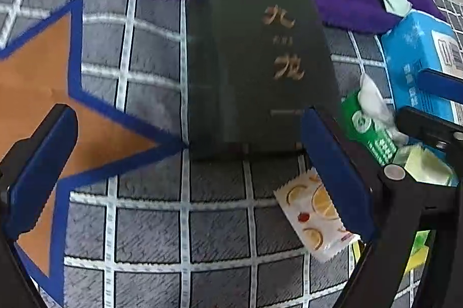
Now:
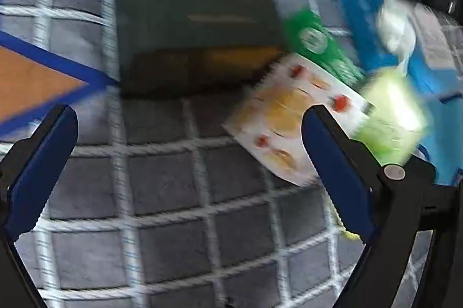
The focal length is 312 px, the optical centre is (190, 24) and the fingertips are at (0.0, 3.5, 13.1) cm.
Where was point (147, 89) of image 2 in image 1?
[214, 152]
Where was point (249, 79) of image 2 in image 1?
[302, 150]
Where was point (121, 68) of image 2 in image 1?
[190, 131]
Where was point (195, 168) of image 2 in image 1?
[247, 224]
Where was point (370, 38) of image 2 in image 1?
[410, 111]
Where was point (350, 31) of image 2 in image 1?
[393, 101]
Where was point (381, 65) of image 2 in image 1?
[417, 141]
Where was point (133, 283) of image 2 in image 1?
out of view
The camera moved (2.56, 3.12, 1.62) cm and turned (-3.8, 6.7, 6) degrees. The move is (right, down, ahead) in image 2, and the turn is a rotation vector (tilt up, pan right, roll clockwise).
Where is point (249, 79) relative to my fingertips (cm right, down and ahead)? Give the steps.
Match in image 1: (302, 150)
Lens distortion: too large to triangulate
Depth by eye: about 17.9 cm
Right of the camera = (x - centre x) * depth / focal length = (249 - 190) * 17.9 / 312 = 3.4 cm
Down from the camera = (y - centre y) * depth / focal length = (79 - 24) * 17.9 / 312 = 3.2 cm
Offset = (right, down, depth) - fingertips = (3.4, 3.2, 17.9) - (0.0, 3.5, 13.1) = (3.4, -0.3, 4.8) cm
Would closing now pinch that exact spot? no
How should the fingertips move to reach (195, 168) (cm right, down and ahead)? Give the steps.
Match in image 1: (247, 224)
Lens distortion: too large to triangulate
Depth by eye: about 15.7 cm
Right of the camera: about 0.2 cm
Down from the camera: about 7.9 cm
Offset = (right, down, depth) - fingertips = (0.2, 7.9, 15.7) - (0.0, 3.5, 13.1) = (0.2, 4.4, 2.6) cm
Would closing now pinch that exact spot? no
